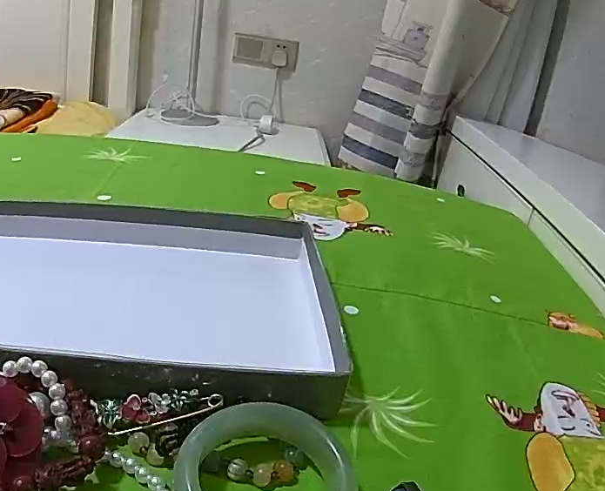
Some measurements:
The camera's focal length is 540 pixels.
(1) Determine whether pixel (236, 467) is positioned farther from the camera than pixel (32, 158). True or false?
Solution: False.
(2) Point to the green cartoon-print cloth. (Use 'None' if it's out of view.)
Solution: (450, 335)
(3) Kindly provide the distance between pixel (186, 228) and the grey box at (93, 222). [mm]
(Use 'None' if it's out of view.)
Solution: 70
